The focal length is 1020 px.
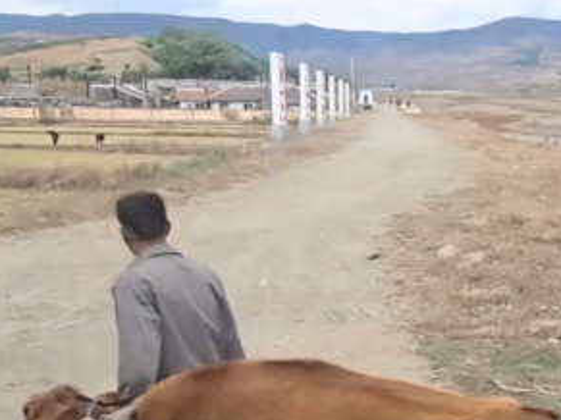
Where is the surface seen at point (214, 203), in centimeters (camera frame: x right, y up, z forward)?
(-77, 7, 1306)

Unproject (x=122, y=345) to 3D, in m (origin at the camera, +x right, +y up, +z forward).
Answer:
(-0.57, -0.51, 3.93)

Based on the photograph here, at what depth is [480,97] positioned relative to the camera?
75.6 m

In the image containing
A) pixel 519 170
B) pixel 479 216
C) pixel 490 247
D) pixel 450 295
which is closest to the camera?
pixel 450 295

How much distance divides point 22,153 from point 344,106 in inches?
1775

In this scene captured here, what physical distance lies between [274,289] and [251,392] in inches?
278

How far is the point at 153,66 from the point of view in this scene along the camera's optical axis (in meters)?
14.8

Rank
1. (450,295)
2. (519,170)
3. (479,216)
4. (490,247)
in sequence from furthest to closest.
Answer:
(519,170) → (479,216) → (490,247) → (450,295)

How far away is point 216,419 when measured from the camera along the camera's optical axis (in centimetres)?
315

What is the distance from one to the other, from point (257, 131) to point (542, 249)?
9.24m

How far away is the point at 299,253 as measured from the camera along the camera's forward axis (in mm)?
11406

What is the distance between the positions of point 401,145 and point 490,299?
19.0m

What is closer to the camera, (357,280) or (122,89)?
(357,280)

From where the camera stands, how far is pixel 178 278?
4.02 meters

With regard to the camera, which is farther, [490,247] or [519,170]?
[519,170]

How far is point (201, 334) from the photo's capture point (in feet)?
13.3

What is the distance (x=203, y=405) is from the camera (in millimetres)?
3199

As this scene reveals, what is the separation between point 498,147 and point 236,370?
23.9 metres

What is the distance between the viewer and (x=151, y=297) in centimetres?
393

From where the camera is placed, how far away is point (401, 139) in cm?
3123

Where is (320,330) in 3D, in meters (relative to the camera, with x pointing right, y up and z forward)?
(0.36, -1.05, 8.98)

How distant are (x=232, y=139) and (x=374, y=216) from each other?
357 centimetres
